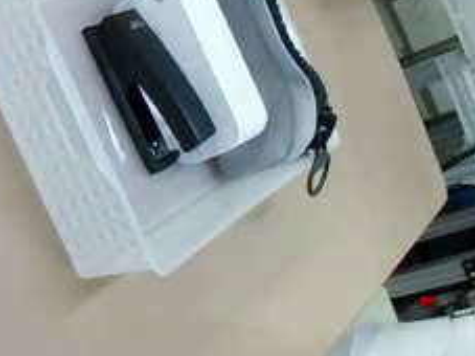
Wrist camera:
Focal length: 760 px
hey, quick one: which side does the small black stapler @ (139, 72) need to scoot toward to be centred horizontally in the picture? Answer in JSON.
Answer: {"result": "right"}
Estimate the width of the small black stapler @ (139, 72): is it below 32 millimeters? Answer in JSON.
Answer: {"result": false}
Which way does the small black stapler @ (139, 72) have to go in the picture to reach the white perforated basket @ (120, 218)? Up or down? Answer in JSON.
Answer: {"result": "down"}
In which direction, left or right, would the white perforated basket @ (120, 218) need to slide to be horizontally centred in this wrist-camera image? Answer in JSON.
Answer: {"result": "right"}
